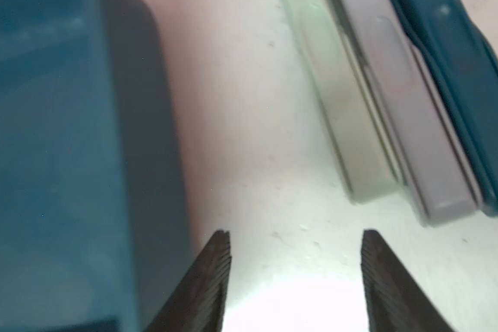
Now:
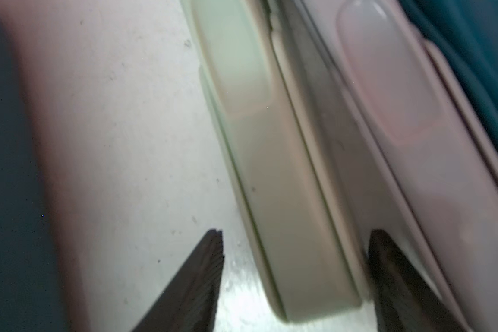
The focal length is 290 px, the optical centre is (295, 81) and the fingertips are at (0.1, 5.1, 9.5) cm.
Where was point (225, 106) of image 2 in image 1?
[317, 72]
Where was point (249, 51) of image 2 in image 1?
[330, 43]
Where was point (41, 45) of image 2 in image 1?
[172, 42]
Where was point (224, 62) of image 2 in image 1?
[316, 49]
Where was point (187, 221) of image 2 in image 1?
[266, 158]
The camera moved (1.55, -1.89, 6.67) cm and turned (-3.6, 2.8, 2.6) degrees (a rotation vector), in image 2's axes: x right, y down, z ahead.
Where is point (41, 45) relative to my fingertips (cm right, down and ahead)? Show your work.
Same point in image 1: (172, 42)
Lens distortion: small
Corrected for the turn = (172, 42) rotated by (3.6, -2.8, -2.6) degrees = (151, 28)
Shift in x = 151 - 41 = 110 px
Pixels from centre = 151 - 295 = -144 px
Depth = (focal length · move right - pixels from centre · move ahead) / shift = (290 · 1.55 - (-144) · 6.67) / 110 = (449.5 - (-960.48)) / 110 = 1409.98 / 110 = 12.8 cm
Right of the camera = (x - centre x) · depth / focal length = (41 - 295) · 12.8 / 290 = -11.2 cm
Down from the camera = (y - centre y) · depth / focal length = (45 - 81) · 12.8 / 290 = -1.6 cm
Offset = (right, down, depth) - fingertips = (-11.2, -1.6, 12.8) - (0.1, 5.1, 9.5) = (-11.3, -6.7, 3.3) cm
If I closed now, would that point be between the fingertips? no
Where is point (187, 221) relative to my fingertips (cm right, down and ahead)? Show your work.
Same point in image 1: (266, 158)
Lens distortion: small
Corrected for the turn = (266, 158) rotated by (3.6, -2.8, -2.6) degrees = (255, 141)
Shift in y = 141 - 221 = -80 px
Pixels from centre = 141 - 81 = 60 px
Depth = (focal length · move down - pixels from centre · move ahead) / shift = (290 · (-1.89) - 60 · 6.67) / (-80) = (-548.1 - 400.2) / (-80) = -948.3 / (-80) = 11.9 cm
Right of the camera ≈ -4.4 cm
Down from the camera ≈ 5.3 cm
Offset = (right, down, depth) - fingertips = (-4.4, 5.3, 11.9) - (0.1, 5.1, 9.5) = (-4.5, 0.2, 2.4) cm
If I closed now, would that point be between the fingertips? no
